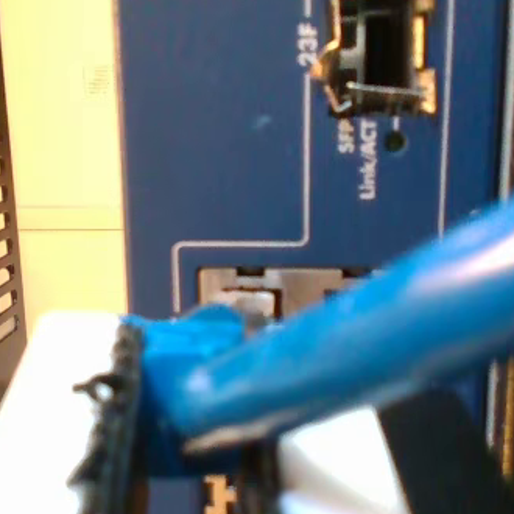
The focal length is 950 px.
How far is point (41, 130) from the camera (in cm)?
307.9
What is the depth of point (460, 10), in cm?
10.9
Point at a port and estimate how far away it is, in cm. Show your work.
Pixel: (371, 69)
Edge pixels: (324, 47), (423, 45)
Size in the image = sqrt((423 - 324)^2 + (47 - 45)^2) = 99 px
Physical size ≈ 1.1 cm
Distance = focal length * physical size / size in the image = 950 * 1.1 / 99 = 10.6 cm
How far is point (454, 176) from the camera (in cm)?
11.3
